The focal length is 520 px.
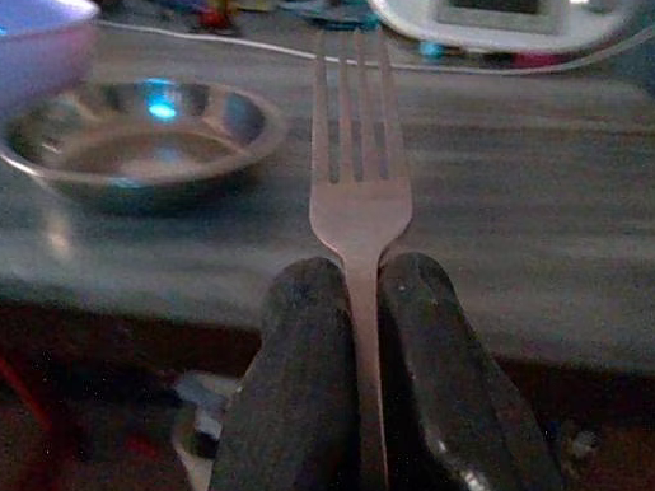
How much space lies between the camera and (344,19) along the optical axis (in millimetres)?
590

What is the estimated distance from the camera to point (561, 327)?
0.193 metres

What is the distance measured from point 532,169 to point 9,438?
0.974m

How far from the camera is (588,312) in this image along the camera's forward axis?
200 millimetres

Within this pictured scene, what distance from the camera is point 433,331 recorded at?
2.75 inches

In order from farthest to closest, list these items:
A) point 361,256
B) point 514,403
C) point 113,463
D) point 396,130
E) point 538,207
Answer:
point 113,463, point 538,207, point 396,130, point 361,256, point 514,403

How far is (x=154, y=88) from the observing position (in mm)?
293

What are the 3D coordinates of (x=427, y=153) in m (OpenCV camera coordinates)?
(0.062, -0.057, 0.318)

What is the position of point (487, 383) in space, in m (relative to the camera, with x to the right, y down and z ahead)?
(0.020, 0.017, 0.064)

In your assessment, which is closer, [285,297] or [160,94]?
[285,297]

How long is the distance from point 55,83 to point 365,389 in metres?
0.292

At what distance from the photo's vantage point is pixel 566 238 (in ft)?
0.791

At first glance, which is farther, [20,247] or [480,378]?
[20,247]

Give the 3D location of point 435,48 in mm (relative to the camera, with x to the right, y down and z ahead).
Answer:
(106, -193, 507)

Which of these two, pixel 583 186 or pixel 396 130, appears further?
pixel 583 186

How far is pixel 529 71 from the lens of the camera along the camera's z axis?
0.474 metres

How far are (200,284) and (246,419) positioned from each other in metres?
0.152

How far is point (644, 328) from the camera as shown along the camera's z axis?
194 mm

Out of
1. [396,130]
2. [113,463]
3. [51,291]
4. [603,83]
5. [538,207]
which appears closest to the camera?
[396,130]

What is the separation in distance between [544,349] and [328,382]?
0.479ft

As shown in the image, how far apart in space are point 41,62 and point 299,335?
283 mm

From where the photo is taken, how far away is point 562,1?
46.9 cm

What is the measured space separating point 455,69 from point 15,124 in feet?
1.184
